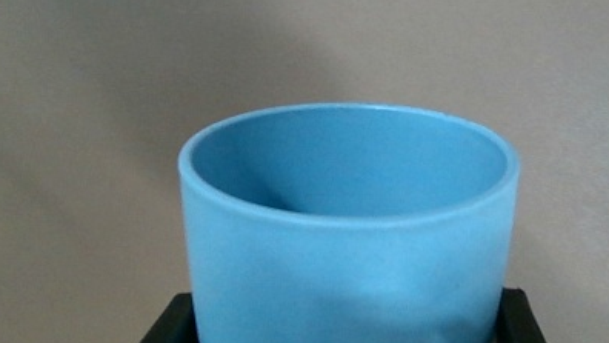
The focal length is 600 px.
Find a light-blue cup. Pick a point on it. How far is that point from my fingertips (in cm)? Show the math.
Where the fingertips would meet: at (350, 311), depth ~ 16.4 cm
Light-blue cup: at (349, 223), depth ~ 10.7 cm
Ahead = object depth - fingertip depth = 10.7 - 16.4 = -5.7 cm
Right of the fingertips ~ 0.4 cm
Down from the fingertips ~ -3.7 cm
Straight-line distance = sqrt(ahead**2 + right**2 + down**2) = sqrt((-5.7)**2 + 0.4**2 + (-3.7)**2) = 6.8 cm
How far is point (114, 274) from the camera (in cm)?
32.6
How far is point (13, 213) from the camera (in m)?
0.33
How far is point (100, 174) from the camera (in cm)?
32.4
